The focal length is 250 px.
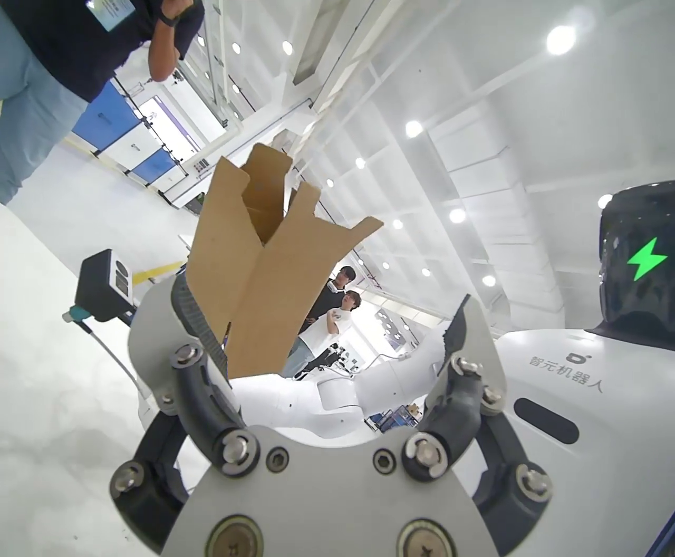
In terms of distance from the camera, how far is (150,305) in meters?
0.087

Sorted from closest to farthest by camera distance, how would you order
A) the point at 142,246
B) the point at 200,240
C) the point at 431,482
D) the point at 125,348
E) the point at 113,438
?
the point at 431,482 → the point at 200,240 → the point at 113,438 → the point at 125,348 → the point at 142,246

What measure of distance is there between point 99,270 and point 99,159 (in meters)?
5.581

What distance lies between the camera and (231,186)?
0.607 ft

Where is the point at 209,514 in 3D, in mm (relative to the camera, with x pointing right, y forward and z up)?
(-25, 49, -48)

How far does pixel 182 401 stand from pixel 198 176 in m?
6.777

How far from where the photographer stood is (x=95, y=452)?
0.902ft

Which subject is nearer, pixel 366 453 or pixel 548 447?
pixel 366 453

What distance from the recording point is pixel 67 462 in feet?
0.785

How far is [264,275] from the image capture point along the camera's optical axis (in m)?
0.199

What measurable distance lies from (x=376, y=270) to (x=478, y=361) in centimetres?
737.4

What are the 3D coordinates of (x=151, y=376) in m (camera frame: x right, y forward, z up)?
(-0.056, 0.077, -0.029)

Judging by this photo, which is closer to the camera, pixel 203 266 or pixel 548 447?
pixel 203 266

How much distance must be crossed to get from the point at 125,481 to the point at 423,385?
0.481 metres

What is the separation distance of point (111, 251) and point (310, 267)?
0.650 feet

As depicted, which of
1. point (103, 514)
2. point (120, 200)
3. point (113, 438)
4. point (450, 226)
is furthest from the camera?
point (450, 226)

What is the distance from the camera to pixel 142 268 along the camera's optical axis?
2.576 m

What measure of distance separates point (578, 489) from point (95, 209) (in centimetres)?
379.8

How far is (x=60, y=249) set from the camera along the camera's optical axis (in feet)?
5.393

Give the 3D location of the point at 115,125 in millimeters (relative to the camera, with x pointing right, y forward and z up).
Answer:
(-3310, 3646, 2478)

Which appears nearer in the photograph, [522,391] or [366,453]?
[366,453]

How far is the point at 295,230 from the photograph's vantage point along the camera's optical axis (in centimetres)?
18.1

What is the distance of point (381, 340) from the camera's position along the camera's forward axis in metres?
6.816
